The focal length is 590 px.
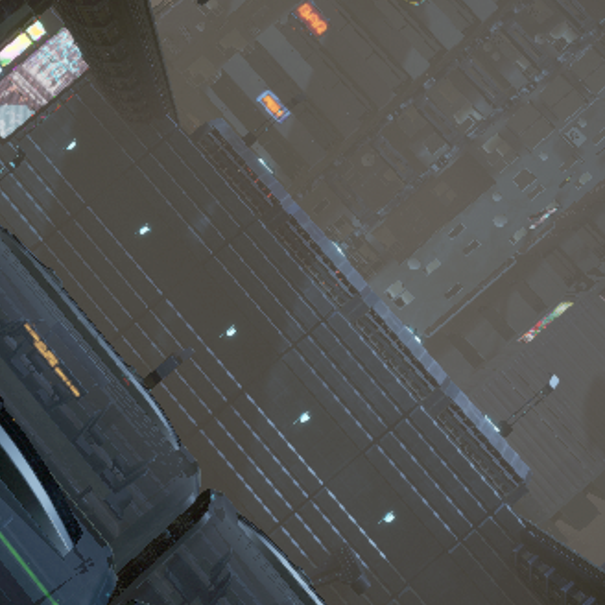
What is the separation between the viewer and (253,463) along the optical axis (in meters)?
28.6

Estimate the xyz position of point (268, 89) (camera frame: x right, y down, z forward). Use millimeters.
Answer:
(-2476, -14192, 38881)

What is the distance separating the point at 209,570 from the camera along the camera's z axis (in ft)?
44.4

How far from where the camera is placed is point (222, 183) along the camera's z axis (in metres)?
28.8

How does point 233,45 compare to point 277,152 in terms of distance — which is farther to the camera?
point 233,45

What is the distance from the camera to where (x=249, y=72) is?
38.9 metres

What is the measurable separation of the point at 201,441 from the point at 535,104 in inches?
1323

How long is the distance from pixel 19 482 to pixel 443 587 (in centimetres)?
2848

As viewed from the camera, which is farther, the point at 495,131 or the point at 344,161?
the point at 495,131

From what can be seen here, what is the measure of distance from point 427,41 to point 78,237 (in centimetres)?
2713

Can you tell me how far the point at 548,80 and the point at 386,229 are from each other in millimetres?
15054

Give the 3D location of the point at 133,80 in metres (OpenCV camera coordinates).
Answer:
(-7.00, -9.16, 23.23)

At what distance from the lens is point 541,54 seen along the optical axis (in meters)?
42.6

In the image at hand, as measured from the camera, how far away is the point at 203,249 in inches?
1127

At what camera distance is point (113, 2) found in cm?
1787

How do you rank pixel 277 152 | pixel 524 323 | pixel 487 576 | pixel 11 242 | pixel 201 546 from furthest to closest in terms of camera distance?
pixel 524 323, pixel 277 152, pixel 487 576, pixel 201 546, pixel 11 242

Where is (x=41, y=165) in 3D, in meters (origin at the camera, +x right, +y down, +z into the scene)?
(-13.12, -6.91, 27.72)

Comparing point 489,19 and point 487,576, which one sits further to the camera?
point 489,19

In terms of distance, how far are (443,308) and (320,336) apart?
16.5 meters

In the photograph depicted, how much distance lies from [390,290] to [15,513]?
34275mm

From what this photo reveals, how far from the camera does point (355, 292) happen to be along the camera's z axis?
3006 centimetres

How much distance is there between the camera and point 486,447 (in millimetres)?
30552

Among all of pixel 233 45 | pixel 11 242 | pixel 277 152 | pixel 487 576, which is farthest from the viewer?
pixel 233 45
